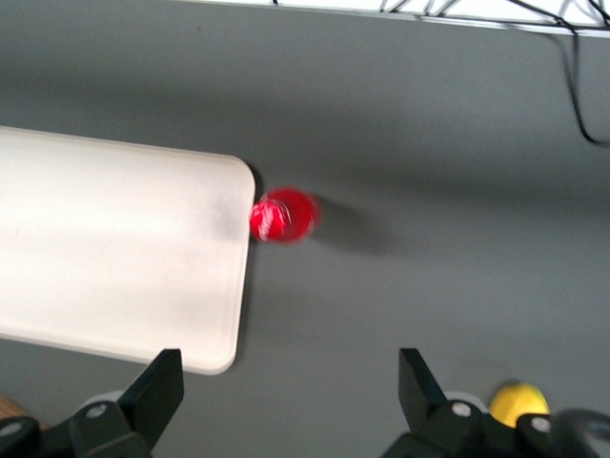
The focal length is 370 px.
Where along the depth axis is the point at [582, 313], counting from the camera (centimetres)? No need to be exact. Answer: 41 centimetres from the camera.
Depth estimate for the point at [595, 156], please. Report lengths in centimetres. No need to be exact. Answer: Somewhere near 40 centimetres.
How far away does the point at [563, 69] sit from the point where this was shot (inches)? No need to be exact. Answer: 16 inches, roughly.
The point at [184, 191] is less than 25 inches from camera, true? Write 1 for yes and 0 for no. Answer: 1
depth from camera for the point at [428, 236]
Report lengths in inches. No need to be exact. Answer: It's about 17 inches away.
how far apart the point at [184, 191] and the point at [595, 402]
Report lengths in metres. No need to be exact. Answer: About 0.53 metres apart.
